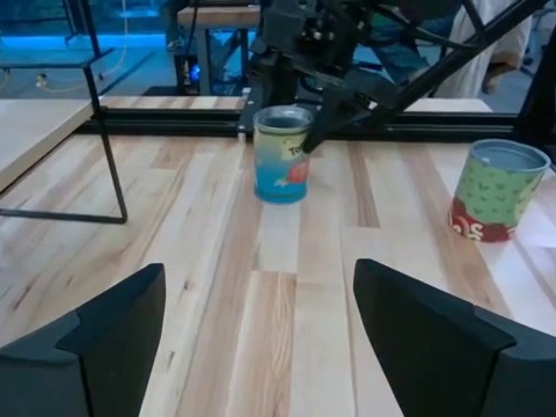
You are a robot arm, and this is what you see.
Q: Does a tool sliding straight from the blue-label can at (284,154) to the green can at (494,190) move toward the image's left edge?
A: No
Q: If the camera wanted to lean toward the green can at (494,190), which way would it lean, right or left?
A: Right
